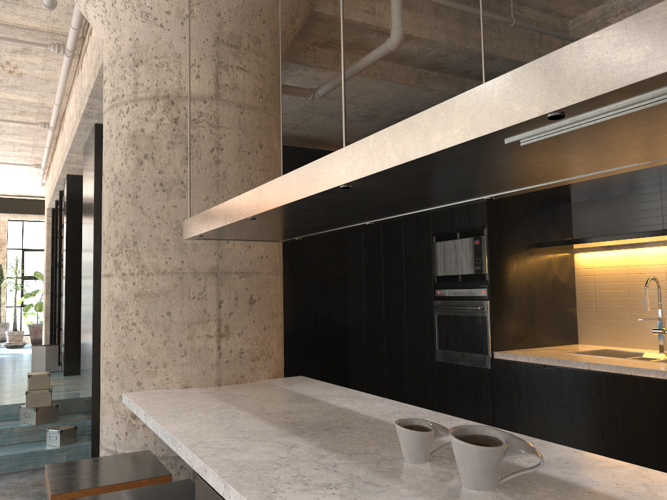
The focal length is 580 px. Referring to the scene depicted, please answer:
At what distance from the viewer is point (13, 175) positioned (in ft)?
34.2

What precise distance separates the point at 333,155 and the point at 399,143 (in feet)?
0.94

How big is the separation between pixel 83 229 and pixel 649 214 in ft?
17.3

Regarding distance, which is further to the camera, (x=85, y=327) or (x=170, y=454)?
(x=85, y=327)

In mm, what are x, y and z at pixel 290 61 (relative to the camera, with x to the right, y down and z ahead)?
(-319, -1411, 4323)

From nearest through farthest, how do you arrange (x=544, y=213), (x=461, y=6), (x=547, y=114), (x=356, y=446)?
(x=547, y=114), (x=356, y=446), (x=461, y=6), (x=544, y=213)

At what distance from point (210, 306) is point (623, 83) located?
2.57 m

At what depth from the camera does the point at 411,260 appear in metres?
5.38

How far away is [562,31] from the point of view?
200 inches

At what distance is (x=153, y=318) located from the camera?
3.03 meters

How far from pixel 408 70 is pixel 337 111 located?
0.90m

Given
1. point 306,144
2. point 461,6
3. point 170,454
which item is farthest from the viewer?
point 306,144

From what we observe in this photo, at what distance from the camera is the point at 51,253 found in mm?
10199

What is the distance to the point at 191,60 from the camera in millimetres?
3138

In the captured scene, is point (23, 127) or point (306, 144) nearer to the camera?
point (306, 144)

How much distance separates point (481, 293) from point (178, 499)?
308 cm

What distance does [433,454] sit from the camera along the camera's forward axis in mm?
1651

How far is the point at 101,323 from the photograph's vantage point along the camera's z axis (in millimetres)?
3291

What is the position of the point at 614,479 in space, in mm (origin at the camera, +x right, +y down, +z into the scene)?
(708, 578, 1455)

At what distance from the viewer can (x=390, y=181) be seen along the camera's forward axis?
1413mm

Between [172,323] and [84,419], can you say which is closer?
[172,323]

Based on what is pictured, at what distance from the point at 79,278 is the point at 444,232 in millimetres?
4896

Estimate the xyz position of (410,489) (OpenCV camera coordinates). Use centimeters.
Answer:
(19, 59, 141)
